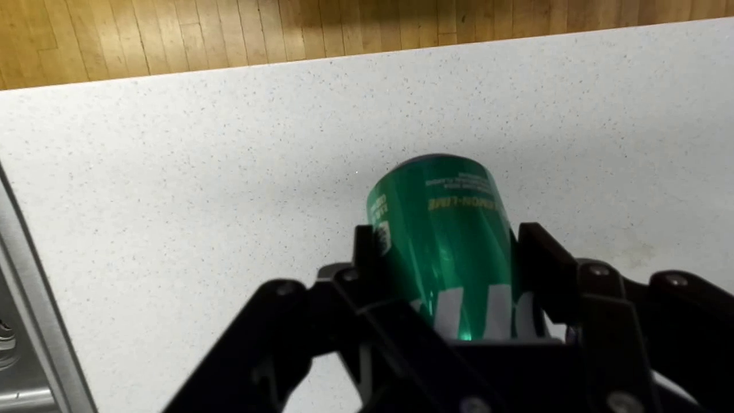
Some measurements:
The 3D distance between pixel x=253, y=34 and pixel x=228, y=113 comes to 86.2 centimetres.
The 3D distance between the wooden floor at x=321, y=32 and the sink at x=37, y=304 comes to 98.3 centimetres.
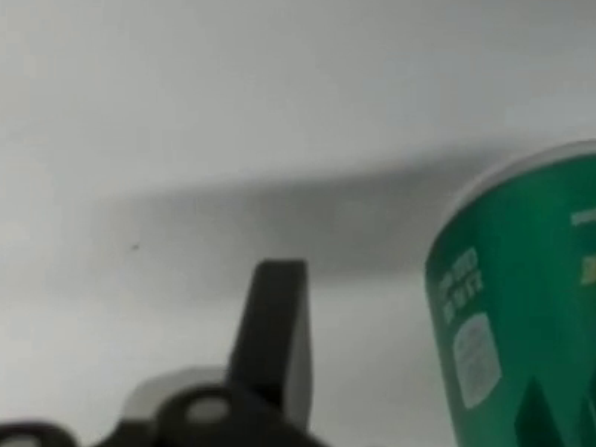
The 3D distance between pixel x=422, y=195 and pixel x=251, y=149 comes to 3.1 centimetres.
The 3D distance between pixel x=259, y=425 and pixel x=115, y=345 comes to 10.2 centimetres.
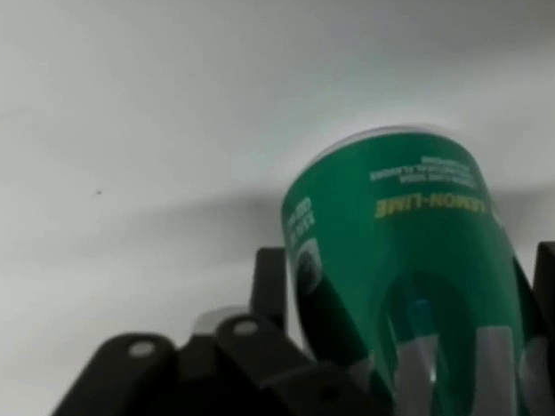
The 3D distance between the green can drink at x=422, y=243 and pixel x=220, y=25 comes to 6.4 centimetres.
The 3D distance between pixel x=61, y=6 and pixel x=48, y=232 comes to 7.1 centimetres.
